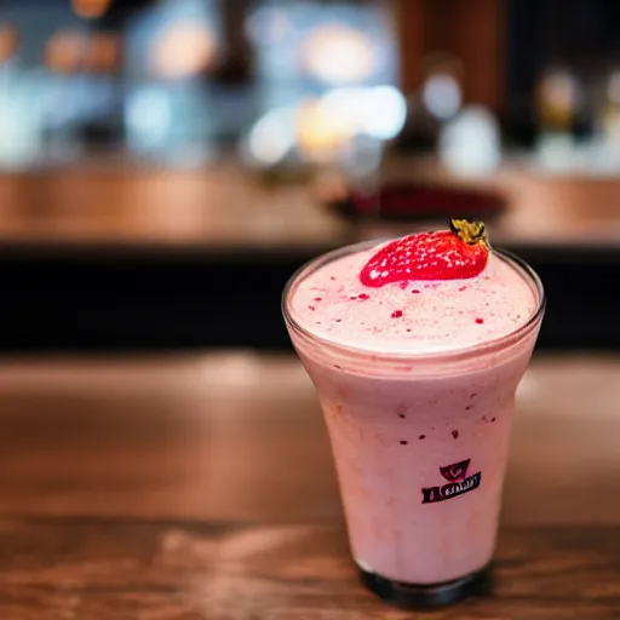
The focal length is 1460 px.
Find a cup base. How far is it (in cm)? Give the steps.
Position in the image: (426, 591)
Endpoints: (371, 591), (488, 587)
Apparent size = sqrt((488 - 371)^2 + (591 - 587)^2) = 117 px
True size ≈ 4.3 cm
Distance from the camera = focal length * true size / apparent size = 1460 * 4.3 / 117 = 53.7 cm
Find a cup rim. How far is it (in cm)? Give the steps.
Position in the image: (412, 354)
Endpoints: (281, 305), (540, 320)
Apparent size = sqrt((540 - 281)^2 + (320 - 305)^2) = 259 px
True size ≈ 8.6 cm
Distance from the camera = focal length * true size / apparent size = 1460 * 8.6 / 259 = 48.5 cm
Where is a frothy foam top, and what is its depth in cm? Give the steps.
Position in the image: (413, 309)
Endpoints: (292, 309), (537, 306)
Apparent size = sqrt((537 - 292)^2 + (309 - 306)^2) = 245 px
True size ≈ 8.4 cm
Distance from the camera = focal length * true size / apparent size = 1460 * 8.4 / 245 = 50.1 cm
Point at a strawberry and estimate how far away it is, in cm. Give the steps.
Position in the image: (430, 256)
Endpoints: (360, 273), (487, 242)
Apparent size = sqrt((487 - 360)^2 + (273 - 242)^2) = 131 px
True size ≈ 4.6 cm
Distance from the camera = focal length * true size / apparent size = 1460 * 4.6 / 131 = 51.3 cm
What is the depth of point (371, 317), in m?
0.498
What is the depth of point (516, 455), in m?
0.647
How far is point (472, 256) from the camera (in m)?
0.516
